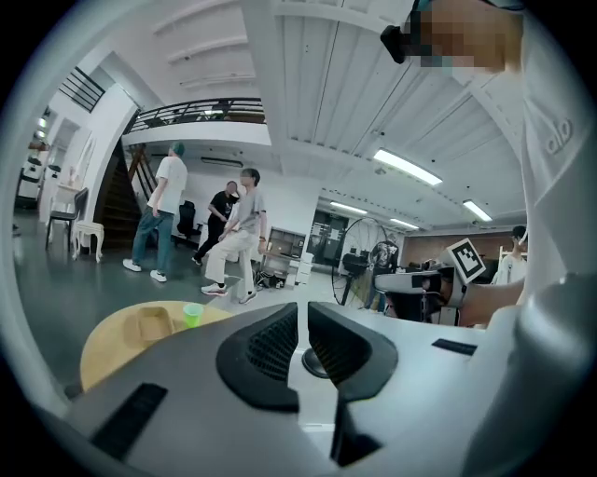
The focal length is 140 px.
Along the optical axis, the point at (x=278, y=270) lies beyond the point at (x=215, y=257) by 2.04 m.
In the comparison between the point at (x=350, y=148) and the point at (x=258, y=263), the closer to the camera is the point at (x=350, y=148).
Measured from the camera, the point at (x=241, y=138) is 2.32 m away.
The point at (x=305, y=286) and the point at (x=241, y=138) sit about 3.76 m from each other.
